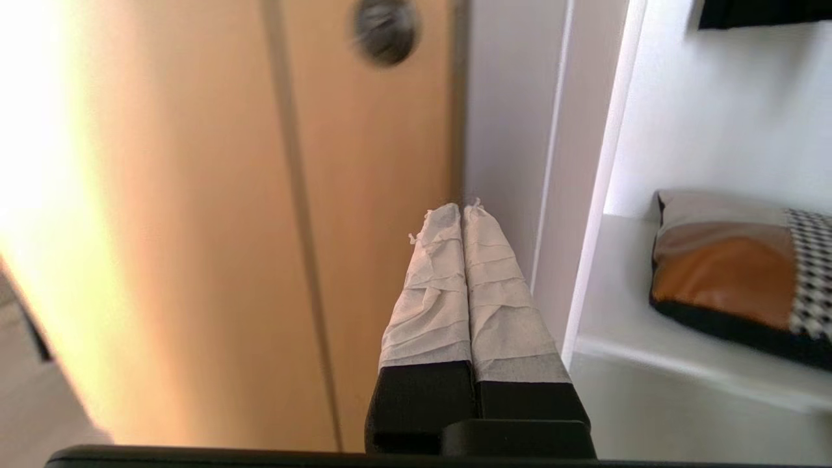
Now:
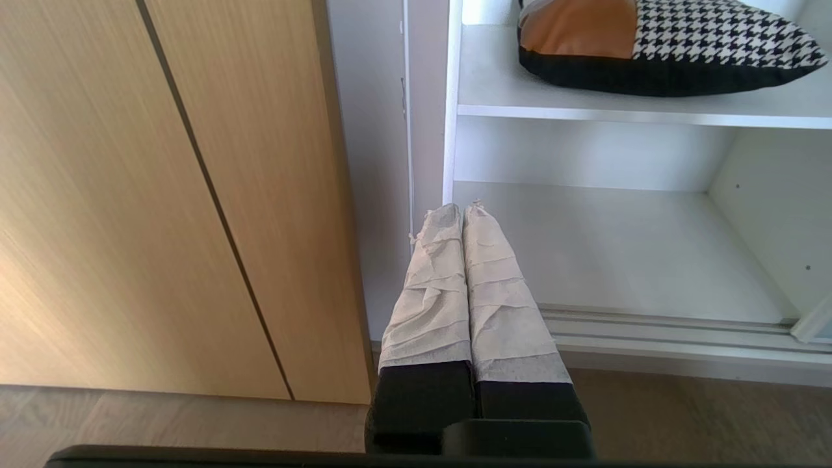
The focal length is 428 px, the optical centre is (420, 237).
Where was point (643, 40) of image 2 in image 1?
[805, 313]
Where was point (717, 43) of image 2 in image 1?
out of view
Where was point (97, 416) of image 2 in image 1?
out of view
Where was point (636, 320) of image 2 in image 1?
out of view
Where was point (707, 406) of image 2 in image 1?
out of view
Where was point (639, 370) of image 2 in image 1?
out of view
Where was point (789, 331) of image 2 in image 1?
out of view
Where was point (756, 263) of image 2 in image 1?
out of view
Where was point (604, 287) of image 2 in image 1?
out of view
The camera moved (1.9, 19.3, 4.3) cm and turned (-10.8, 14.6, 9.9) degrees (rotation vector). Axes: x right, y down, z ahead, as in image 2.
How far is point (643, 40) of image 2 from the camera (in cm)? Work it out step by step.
In image 1: (805, 313)
Lens distortion: small
Corrected for the turn = (805, 313) rotated by (10.8, -14.6, -9.9) degrees = (641, 178)
Parallax in y = 178 - 40 = 138 px
Pixels from centre = 178 - 237 = -59 px
Depth = (focal length · move down - pixels from centre · move ahead) / parallax = (428 · 19.3 - (-59) · 4.3) / 138 = (8260.4 - (-253.7)) / 138 = 8514.1 / 138 = 61.7 cm
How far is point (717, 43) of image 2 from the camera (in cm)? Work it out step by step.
In image 1: out of view, so can't triangulate
Estimated depth ≈ 60.2 cm
